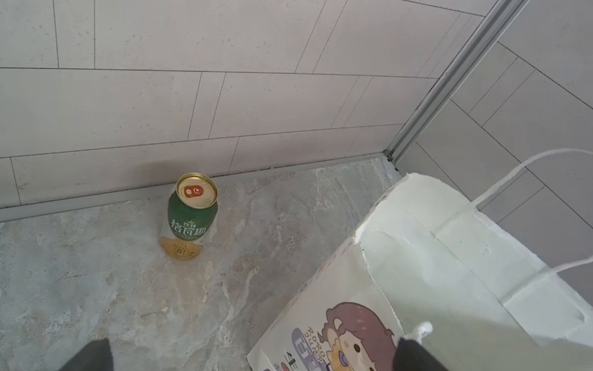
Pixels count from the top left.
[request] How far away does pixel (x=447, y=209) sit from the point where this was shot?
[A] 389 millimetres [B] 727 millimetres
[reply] A
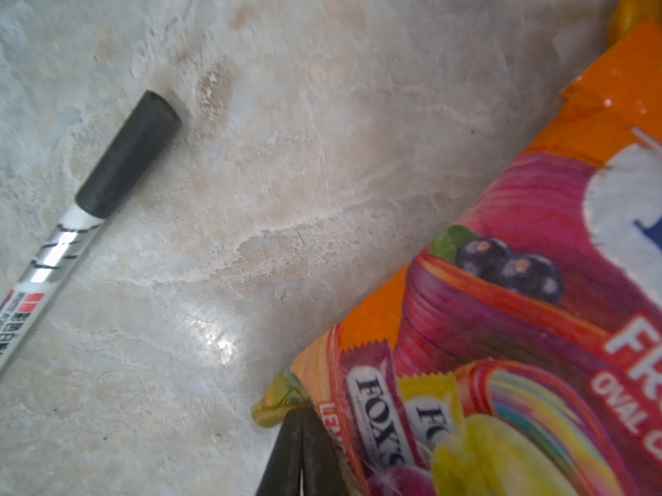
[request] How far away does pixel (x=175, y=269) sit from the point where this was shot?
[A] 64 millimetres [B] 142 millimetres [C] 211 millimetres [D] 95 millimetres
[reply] D
